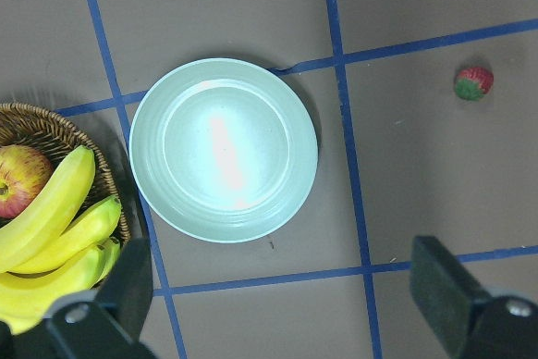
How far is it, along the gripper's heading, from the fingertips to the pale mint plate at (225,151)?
approximately 30.1 centimetres
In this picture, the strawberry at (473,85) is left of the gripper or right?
right
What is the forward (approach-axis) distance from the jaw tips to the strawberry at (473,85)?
approximately 25.6 centimetres
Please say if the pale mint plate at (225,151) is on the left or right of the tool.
left
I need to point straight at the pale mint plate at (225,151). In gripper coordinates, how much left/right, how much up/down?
left by 4.4 centimetres and down by 3.6 centimetres
